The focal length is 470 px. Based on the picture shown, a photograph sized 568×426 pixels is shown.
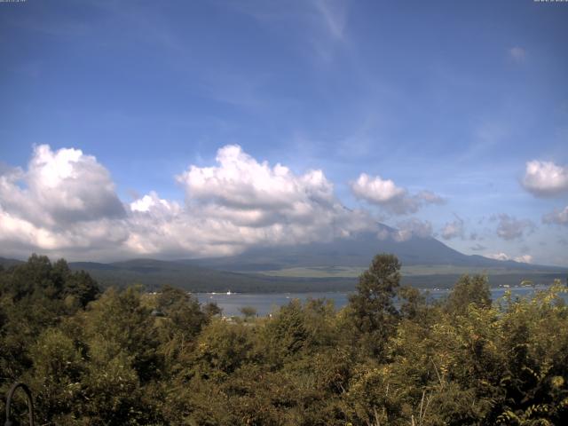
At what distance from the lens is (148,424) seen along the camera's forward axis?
11.7 metres

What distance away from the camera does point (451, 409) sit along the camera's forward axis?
8.91m

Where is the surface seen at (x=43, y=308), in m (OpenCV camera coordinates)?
(-13.88, 5.50, 27.27)

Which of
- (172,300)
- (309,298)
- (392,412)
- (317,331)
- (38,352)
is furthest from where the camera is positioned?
(172,300)

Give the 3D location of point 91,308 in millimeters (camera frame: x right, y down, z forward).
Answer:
(-20389, 10124, 50219)

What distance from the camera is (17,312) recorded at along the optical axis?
85.7 ft

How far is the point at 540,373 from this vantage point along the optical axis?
905cm

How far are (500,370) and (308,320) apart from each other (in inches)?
1073

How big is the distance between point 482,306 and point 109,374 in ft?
31.6

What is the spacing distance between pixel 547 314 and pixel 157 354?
648 inches

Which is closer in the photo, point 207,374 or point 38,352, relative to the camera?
point 38,352

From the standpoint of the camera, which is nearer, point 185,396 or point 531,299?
point 531,299

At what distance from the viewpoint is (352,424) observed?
9.48 metres

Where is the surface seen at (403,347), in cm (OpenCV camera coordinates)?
(387, 436, 1535)

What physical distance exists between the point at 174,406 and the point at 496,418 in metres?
7.61

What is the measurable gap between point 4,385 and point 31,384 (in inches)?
55.4

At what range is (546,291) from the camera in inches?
420

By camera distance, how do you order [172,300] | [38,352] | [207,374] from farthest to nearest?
[172,300] > [207,374] > [38,352]

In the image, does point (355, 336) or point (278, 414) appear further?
point (355, 336)

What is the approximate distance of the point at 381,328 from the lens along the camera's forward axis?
33.8 meters

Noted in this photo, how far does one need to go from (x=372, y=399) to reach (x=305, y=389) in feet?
5.24

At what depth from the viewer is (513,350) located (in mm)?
9031

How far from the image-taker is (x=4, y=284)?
72.3 m
